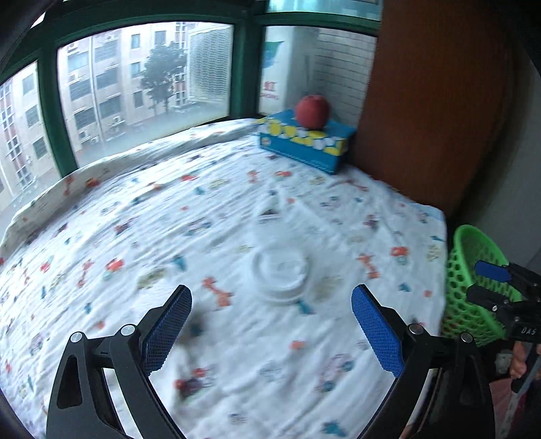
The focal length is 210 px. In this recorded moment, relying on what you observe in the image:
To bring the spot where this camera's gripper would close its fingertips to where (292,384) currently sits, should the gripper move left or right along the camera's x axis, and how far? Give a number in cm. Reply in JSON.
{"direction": "right", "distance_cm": 2.4}

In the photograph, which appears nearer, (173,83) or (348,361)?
(348,361)

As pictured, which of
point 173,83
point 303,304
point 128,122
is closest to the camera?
point 303,304

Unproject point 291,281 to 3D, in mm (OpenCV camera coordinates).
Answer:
(26, 63, 245)

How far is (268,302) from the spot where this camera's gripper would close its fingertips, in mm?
123

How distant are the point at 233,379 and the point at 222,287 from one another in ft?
0.38

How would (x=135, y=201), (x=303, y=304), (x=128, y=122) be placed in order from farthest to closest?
1. (x=128, y=122)
2. (x=135, y=201)
3. (x=303, y=304)

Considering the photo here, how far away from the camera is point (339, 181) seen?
44.2 cm

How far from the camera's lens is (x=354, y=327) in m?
0.22

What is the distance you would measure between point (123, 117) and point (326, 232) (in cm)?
57.2

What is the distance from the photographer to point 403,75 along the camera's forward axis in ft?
0.90

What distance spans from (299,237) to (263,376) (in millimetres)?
206

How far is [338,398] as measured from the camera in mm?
156

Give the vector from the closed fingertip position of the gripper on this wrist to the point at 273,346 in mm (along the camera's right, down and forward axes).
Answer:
(3, 93, 71)

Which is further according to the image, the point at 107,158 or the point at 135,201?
the point at 107,158

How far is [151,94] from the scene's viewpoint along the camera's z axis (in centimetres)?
41.8

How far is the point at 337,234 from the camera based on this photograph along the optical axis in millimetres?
327

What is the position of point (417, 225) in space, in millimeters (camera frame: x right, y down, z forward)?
(301, -8, 349)

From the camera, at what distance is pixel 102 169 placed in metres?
0.37

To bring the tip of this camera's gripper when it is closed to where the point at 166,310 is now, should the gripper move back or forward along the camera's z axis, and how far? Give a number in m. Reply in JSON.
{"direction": "back", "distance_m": 0.050}

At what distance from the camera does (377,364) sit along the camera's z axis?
0.590 ft

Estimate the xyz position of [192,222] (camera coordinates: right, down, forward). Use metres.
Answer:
(-0.128, -0.012, 0.326)

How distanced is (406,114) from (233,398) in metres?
0.56

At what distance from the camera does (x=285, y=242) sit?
1.001 ft

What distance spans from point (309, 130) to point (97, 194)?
0.52 metres

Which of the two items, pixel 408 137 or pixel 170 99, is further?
pixel 170 99

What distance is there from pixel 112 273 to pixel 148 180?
0.25 metres
